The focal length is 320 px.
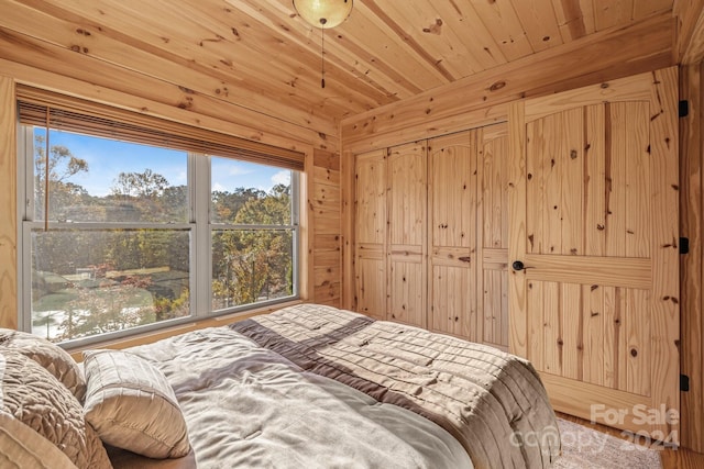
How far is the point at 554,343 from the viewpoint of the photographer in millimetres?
2244

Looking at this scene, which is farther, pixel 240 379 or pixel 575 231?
pixel 575 231

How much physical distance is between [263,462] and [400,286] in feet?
8.71

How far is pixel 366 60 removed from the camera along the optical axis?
2529mm

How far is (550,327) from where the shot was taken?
2.27 m

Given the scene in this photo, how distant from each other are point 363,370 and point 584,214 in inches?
72.7

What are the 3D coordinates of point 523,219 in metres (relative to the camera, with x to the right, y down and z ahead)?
(1.26, -0.11, 2.38)

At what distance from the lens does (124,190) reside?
7.60 ft

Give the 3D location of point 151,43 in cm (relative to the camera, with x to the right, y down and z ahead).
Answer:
(-137, -131, 220)

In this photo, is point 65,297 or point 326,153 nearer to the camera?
point 65,297

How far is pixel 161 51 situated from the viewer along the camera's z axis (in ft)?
7.50

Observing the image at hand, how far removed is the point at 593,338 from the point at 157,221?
10.5 ft

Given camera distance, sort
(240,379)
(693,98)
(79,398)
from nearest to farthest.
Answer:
(79,398) < (240,379) < (693,98)

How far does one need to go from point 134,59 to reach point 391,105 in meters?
2.21

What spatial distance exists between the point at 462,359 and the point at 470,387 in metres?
0.21

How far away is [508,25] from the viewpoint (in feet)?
6.99

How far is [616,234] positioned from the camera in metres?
2.04

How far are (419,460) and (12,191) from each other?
96.2 inches

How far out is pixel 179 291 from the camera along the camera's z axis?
2.58 metres

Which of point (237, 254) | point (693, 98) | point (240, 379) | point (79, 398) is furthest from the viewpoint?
point (237, 254)

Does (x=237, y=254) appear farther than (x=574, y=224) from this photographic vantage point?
Yes

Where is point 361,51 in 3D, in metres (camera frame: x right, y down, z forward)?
(0.07, -1.36, 2.39)

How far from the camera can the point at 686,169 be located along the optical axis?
1863 mm
